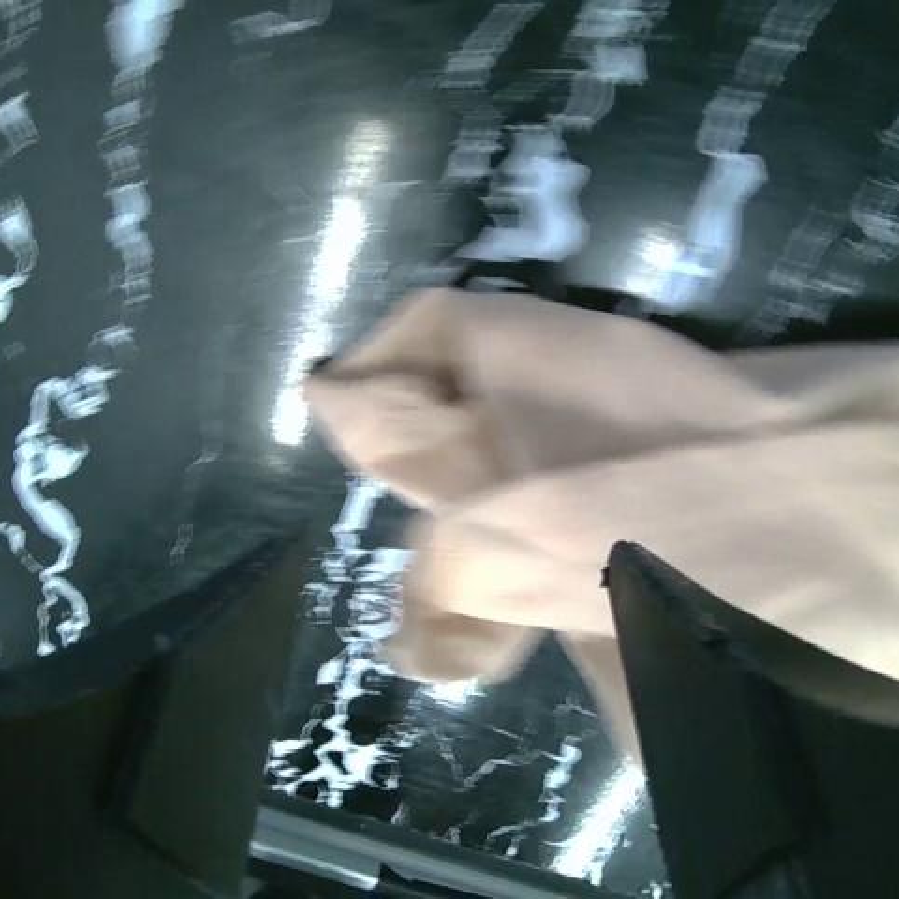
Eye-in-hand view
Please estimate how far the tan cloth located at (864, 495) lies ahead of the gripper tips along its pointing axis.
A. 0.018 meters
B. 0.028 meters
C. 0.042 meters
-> C.
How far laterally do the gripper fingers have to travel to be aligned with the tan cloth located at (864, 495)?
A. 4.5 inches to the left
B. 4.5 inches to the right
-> B.
